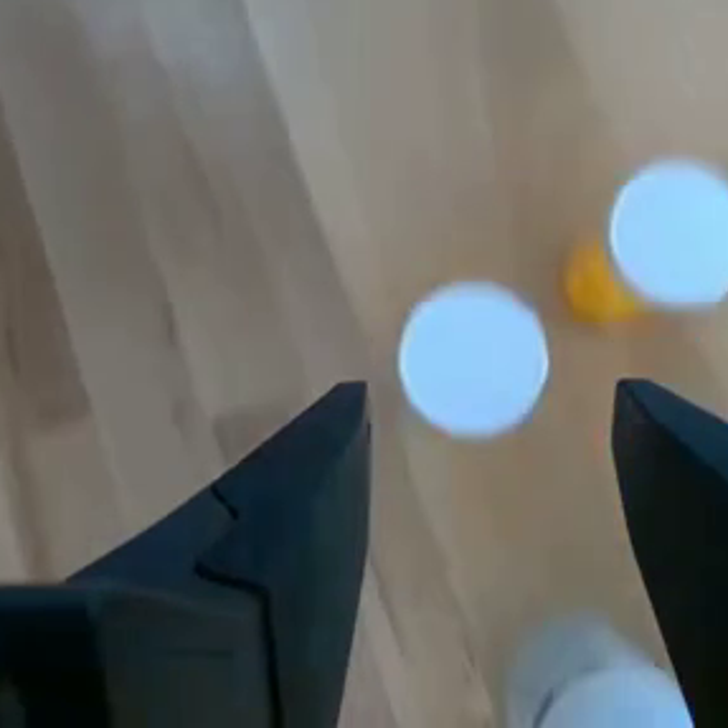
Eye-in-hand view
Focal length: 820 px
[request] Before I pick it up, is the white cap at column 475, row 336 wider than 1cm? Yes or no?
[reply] Yes.
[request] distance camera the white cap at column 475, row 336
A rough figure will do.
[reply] 14cm.
